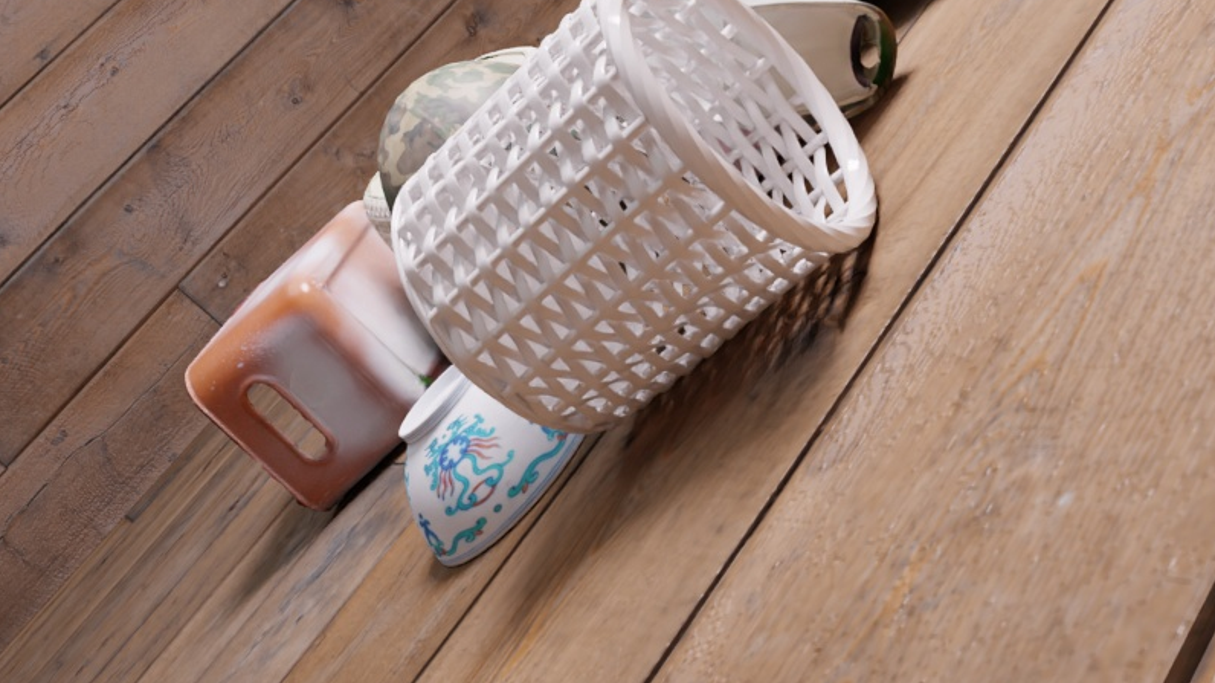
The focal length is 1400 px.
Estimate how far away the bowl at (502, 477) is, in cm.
87.5
